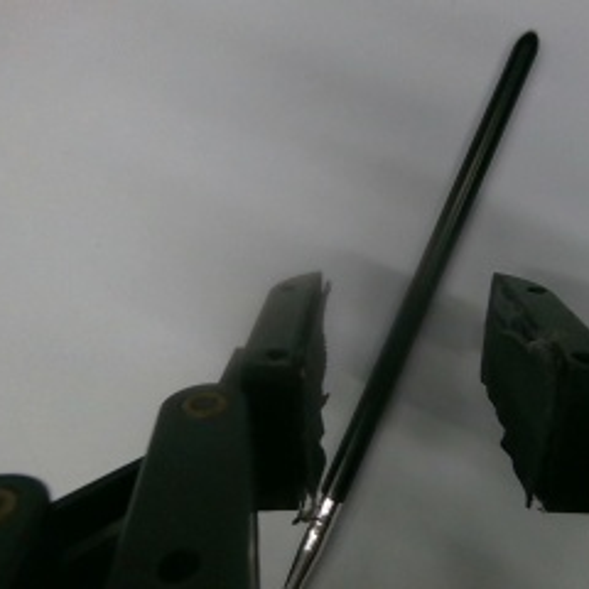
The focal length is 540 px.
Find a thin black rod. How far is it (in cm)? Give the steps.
Location: (381, 386)
Edge pixels: (332, 496), (534, 36)
Span in pixels = sqrt((534 - 332)^2 + (496 - 36)^2) = 502 px
Physical span ≈ 11.7 cm
Distance = focal length * physical span / span in pixels = 540 * 11.7 / 502 = 12.6 cm
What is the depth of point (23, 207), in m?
0.135
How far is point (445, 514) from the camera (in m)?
0.119
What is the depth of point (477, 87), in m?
0.126
